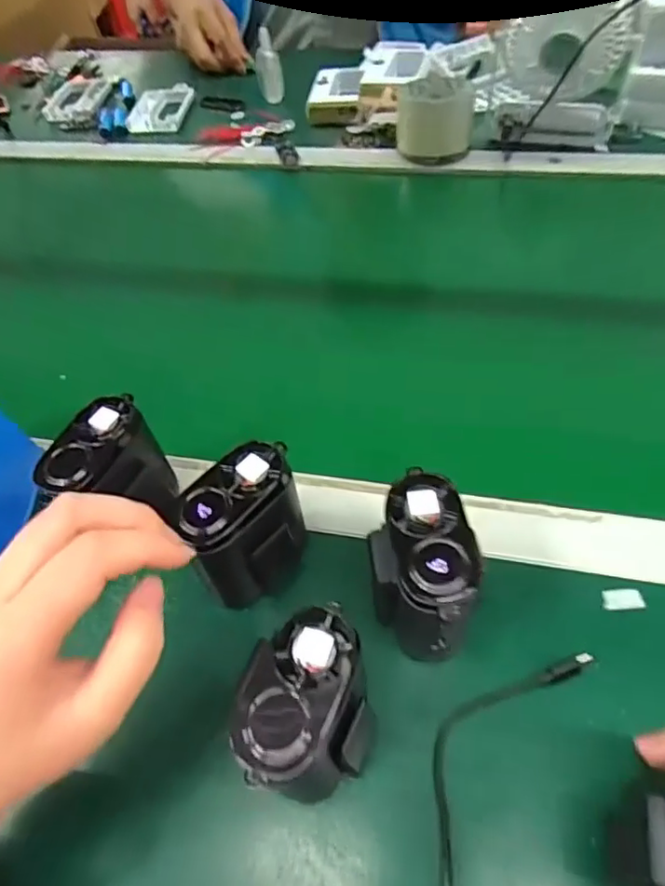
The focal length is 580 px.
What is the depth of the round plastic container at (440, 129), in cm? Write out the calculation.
Edges: (411, 85), (411, 162)
Physical span ≈ 8.2 cm
Span in the image = 162 − 85 = 77 px
Distance from the camera = focal length × physical span ÷ span in the image = 580 × 8.2 ÷ 77 = 61.8 cm
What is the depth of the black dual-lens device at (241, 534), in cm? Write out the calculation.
Edges: (248, 441), (247, 608)
Physical span ≈ 9.1 cm
Span in the image = √((248 − 247)² + (608 − 441)²) = 167 px
Distance from the camera = focal length × physical span ÷ span in the image = 580 × 9.1 ÷ 167 = 31.6 cm
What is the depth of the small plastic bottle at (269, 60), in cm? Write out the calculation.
Edges: (259, 28), (278, 104)
Physical span ≈ 10.1 cm
Span in the image = √((278 − 259)² + (104 − 28)²) = 78 px
Distance from the camera = focal length × physical span ÷ span in the image = 580 × 10.1 ÷ 78 = 75.1 cm
